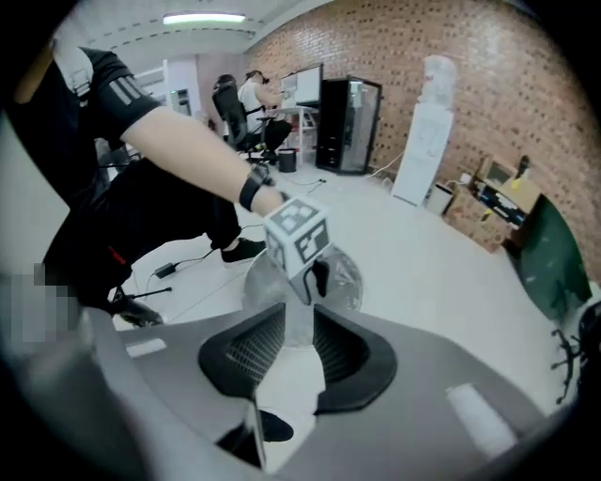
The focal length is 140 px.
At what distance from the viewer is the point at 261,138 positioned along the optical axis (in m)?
1.423

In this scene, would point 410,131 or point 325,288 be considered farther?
point 410,131

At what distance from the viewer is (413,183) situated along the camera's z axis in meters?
1.011

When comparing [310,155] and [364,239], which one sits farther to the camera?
[310,155]

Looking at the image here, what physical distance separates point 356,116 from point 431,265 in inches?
59.15

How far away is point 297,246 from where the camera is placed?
16.6cm

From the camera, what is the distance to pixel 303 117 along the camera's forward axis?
1527mm

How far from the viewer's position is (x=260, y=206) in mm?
225

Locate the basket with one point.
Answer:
[347, 283]

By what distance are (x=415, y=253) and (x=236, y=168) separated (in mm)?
934

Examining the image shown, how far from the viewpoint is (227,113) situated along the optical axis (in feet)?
3.582

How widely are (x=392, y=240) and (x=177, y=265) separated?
122.9 centimetres

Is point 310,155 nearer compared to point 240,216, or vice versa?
point 240,216

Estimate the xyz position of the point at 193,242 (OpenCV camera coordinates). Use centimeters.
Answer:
(-67.1, 4.5, 76.7)

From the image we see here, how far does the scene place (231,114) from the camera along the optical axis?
1112 millimetres

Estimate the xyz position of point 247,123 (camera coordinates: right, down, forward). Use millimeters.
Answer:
(-572, -1202, 1233)

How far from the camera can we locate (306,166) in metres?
1.817

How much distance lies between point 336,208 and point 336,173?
31.01 inches
